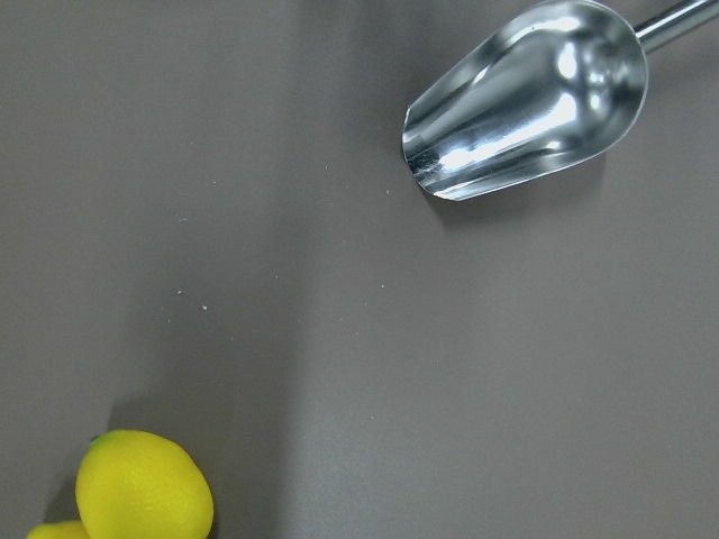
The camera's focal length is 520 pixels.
Give the pixel coordinates of the metal scoop. Answer: [528, 102]
Checking: how far is the spot at pixel [273, 432] from my camera right now? Answer: 345 mm
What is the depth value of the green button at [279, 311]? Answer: I can't spot any green button.
